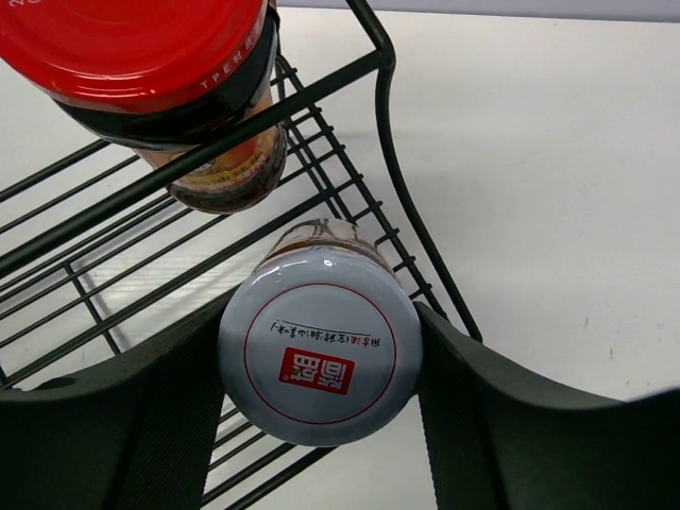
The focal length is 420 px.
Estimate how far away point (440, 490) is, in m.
0.104
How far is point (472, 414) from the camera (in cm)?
7.9
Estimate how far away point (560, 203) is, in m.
0.380
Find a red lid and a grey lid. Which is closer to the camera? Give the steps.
Red lid: at (133, 44), depth ≈ 8.7 cm
Grey lid: at (320, 340), depth ≈ 11.3 cm
Comparison: 8.7 < 11.3
Closer: red lid
